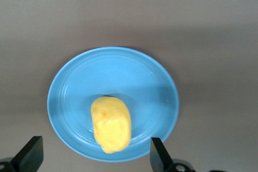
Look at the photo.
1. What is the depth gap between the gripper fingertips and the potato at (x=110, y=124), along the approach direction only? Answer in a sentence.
The forward distance from the fingertips along the approach axis to the potato at (x=110, y=124) is 3.7in.
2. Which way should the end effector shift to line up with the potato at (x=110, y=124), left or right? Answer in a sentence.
To line up with the potato at (x=110, y=124), the gripper must shift right.
